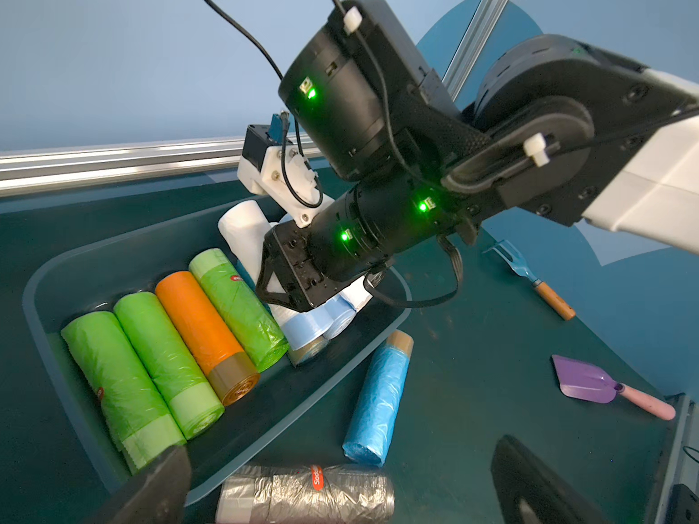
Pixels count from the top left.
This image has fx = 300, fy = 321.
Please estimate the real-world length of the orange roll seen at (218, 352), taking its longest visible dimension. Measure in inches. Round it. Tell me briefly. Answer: I'd guess 6 inches.
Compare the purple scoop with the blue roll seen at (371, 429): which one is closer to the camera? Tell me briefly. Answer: The blue roll sits closer.
